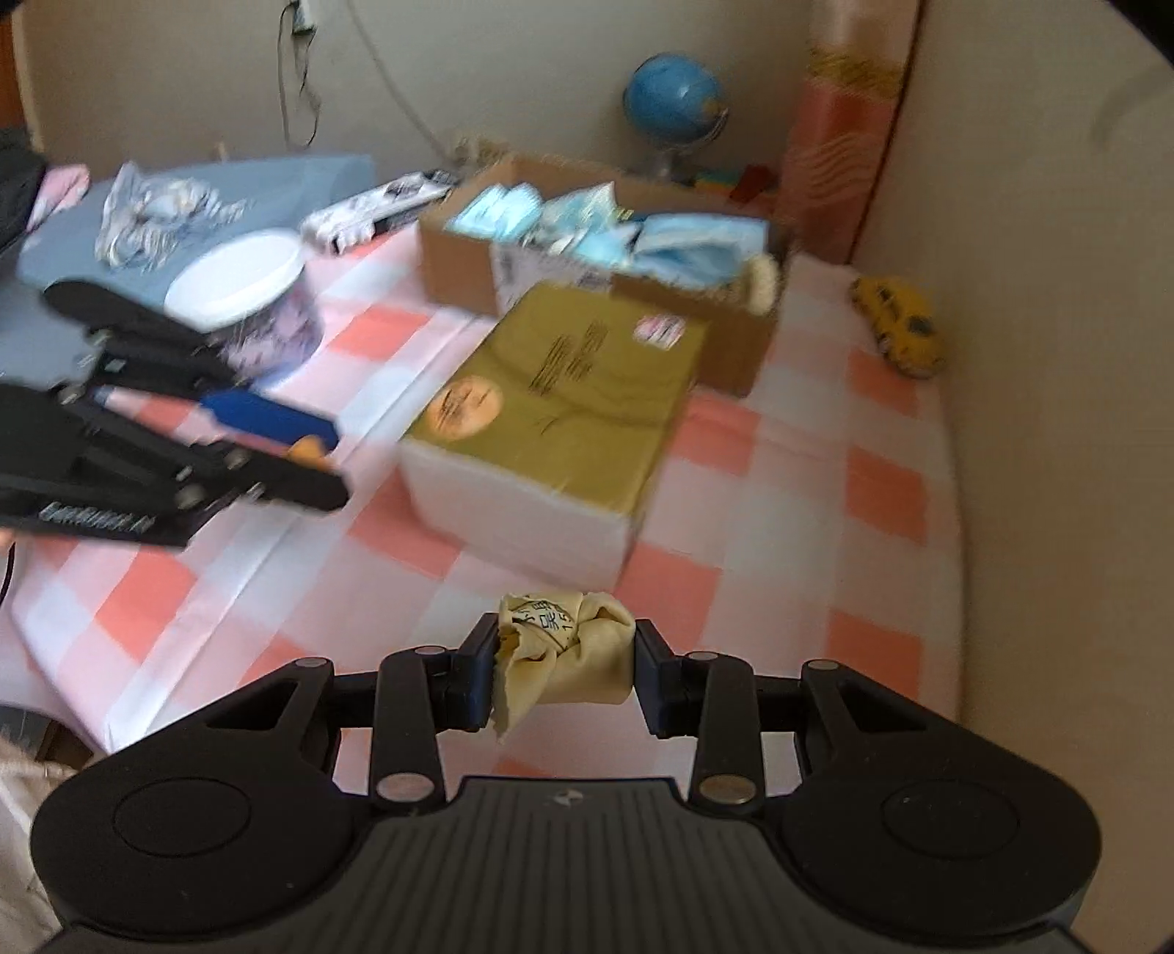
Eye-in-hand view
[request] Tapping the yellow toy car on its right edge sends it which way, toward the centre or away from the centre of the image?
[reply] toward the centre
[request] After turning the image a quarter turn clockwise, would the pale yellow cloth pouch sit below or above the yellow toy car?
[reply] above
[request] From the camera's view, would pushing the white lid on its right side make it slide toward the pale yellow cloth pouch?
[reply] no
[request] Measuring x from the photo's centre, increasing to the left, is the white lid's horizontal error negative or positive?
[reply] positive
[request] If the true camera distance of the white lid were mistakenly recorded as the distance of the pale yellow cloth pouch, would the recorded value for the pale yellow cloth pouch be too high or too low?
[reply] too high
